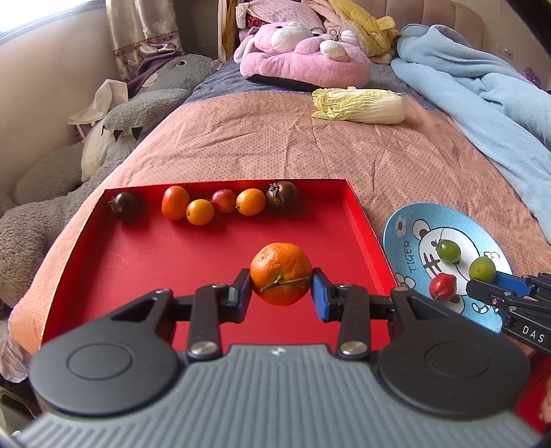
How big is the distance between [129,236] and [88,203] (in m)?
0.15

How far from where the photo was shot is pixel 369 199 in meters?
0.35

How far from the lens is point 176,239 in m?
0.28

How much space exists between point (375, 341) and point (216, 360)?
18.5 cm

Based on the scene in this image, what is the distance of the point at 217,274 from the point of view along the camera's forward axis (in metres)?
0.25

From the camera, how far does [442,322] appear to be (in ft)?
0.20

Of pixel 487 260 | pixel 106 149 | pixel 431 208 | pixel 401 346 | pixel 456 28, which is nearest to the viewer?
pixel 401 346

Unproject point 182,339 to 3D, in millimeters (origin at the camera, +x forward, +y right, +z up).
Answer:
(187, -83, -108)

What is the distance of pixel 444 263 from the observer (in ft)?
0.90

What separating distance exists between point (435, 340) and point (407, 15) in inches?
85.64

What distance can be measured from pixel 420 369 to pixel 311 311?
0.618 feet

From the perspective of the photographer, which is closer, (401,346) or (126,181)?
(401,346)

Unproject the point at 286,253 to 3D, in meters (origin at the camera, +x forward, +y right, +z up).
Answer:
(0.139, 0.004, -0.023)

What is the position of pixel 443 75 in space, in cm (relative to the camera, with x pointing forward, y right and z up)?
(57.0, 49.0, 40.9)

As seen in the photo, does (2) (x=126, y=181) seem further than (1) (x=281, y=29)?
No

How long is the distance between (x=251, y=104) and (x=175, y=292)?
44.0cm

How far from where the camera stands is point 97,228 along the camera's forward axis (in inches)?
10.59

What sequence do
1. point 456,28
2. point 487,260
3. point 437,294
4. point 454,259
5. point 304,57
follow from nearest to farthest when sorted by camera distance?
1. point 487,260
2. point 437,294
3. point 454,259
4. point 304,57
5. point 456,28

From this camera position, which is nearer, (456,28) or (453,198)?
(453,198)

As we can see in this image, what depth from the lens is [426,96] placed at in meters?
0.66

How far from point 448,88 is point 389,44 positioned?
2.266ft

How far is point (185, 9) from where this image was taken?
1.27 metres

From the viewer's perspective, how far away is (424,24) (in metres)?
1.33
